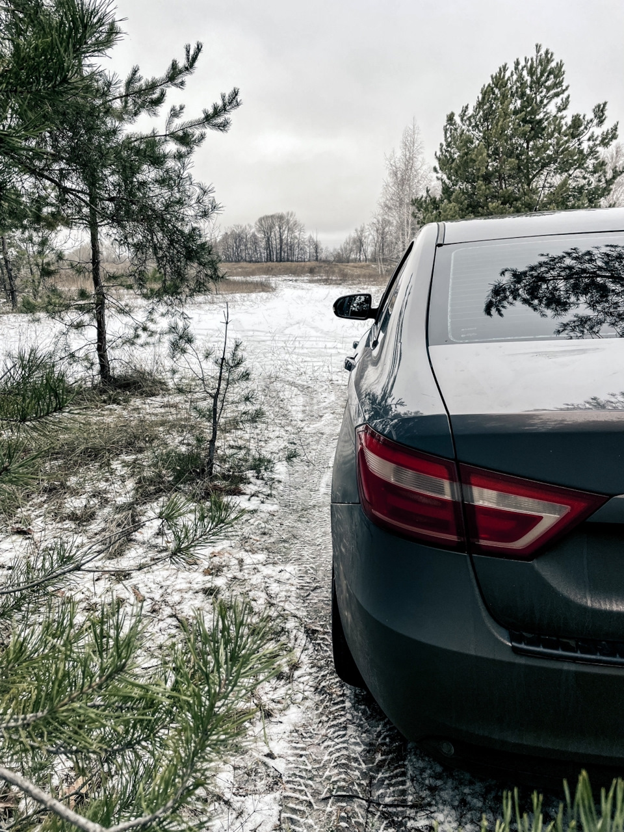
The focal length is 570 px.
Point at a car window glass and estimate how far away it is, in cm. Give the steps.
Location: (391, 293)
Edges: (379, 330), (410, 243)
Span in the image = sqrt((410 - 379)^2 + (330 - 243)^2) = 92 px
Real span ≈ 42.0 cm
Depth = focal length * real span / span in the image = 570 * 42.0 / 92 = 260.2 cm
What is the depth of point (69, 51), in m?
1.939
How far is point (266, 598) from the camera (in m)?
2.479
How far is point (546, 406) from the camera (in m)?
1.987
